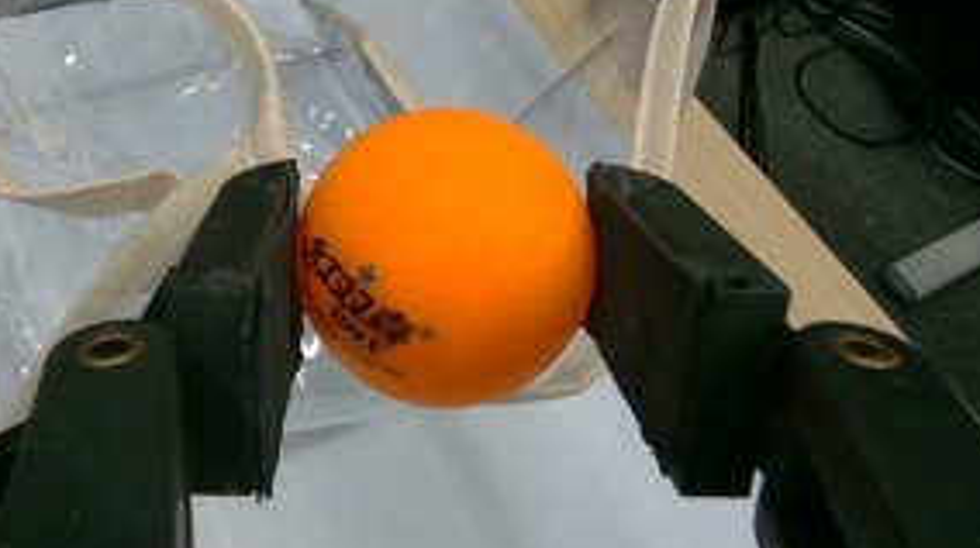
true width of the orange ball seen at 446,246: 0.032m
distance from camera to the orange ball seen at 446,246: 0.073m
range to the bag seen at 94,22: 0.404m
